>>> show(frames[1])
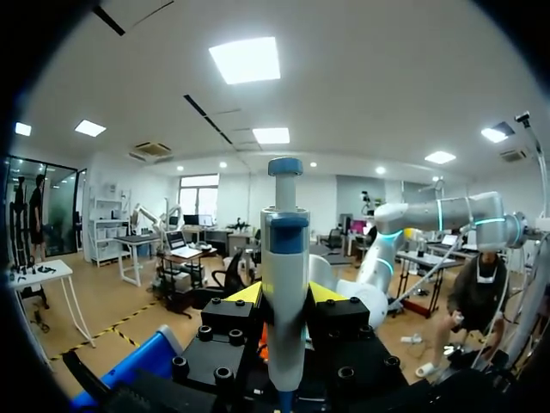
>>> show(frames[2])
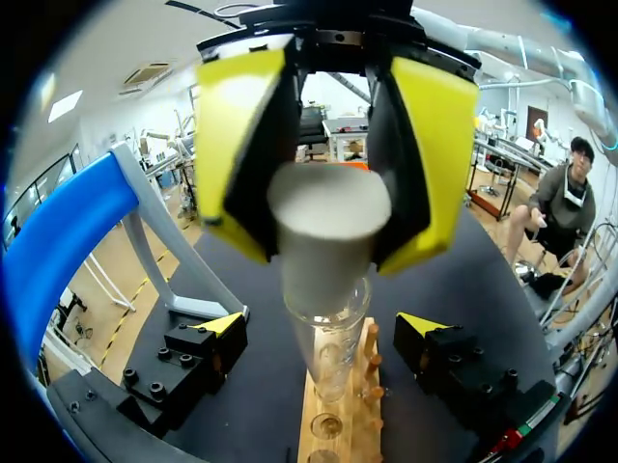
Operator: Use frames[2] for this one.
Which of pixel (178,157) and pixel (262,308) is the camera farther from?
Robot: Pixel (178,157)
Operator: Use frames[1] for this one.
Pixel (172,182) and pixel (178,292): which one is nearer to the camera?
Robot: Pixel (178,292)
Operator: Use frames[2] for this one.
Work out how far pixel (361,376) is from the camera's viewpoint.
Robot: 0.18 metres
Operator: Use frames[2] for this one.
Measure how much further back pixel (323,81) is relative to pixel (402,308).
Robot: 3.45 metres
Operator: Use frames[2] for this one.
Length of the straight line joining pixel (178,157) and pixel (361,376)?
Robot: 3.32 metres
